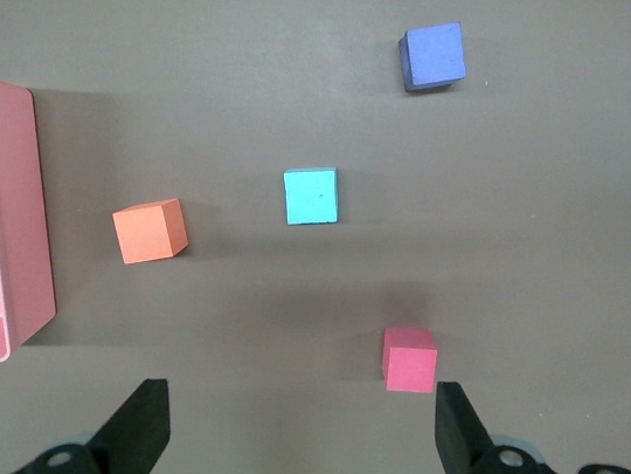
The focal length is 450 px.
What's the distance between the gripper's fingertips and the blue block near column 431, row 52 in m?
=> Something like 0.423m.
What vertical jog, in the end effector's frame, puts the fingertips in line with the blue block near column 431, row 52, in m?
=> The gripper should go 0.215m up.
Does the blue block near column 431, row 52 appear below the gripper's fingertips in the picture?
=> No.
